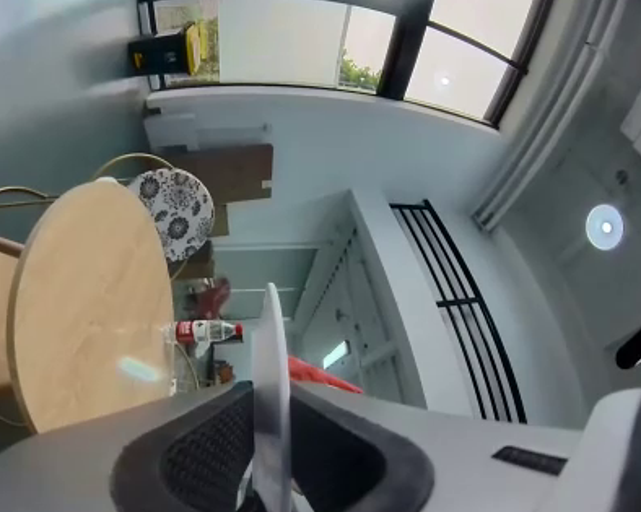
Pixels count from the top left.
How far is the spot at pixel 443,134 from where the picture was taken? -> 269 cm
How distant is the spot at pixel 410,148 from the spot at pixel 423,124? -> 31 cm
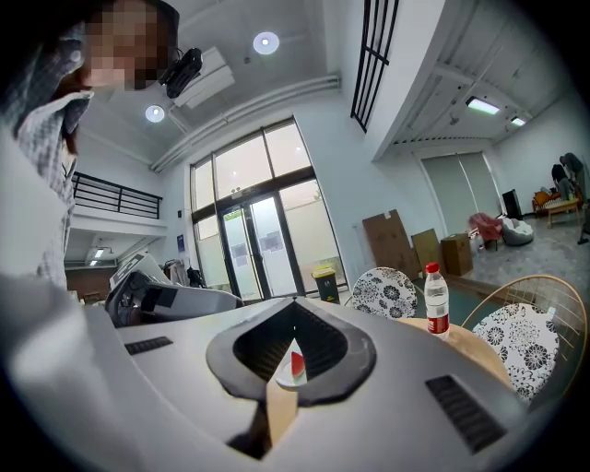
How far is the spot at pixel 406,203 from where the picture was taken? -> 210 cm
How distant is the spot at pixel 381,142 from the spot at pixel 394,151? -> 75 cm
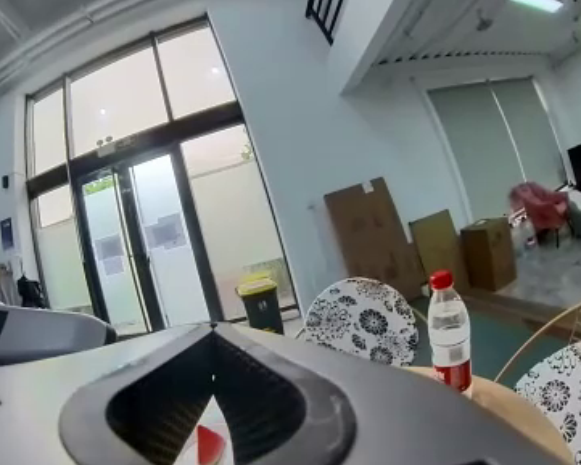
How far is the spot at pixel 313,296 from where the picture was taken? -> 251 cm
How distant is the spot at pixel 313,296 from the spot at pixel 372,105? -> 214 cm
